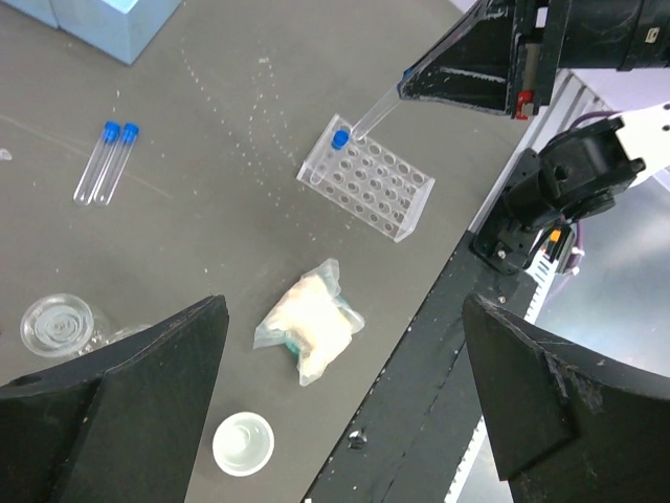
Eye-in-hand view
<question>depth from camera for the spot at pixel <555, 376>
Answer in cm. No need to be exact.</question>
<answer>Maybe 8 cm.</answer>
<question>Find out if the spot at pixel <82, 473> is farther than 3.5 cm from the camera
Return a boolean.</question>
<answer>True</answer>
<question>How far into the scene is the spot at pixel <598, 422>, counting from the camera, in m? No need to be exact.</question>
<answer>Looks like 0.07 m.</answer>
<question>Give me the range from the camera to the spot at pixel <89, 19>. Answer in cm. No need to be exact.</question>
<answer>It's 37 cm away.</answer>
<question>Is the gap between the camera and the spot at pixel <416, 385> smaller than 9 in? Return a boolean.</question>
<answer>False</answer>
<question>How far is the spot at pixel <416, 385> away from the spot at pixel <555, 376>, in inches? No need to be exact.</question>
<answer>14 in or so.</answer>
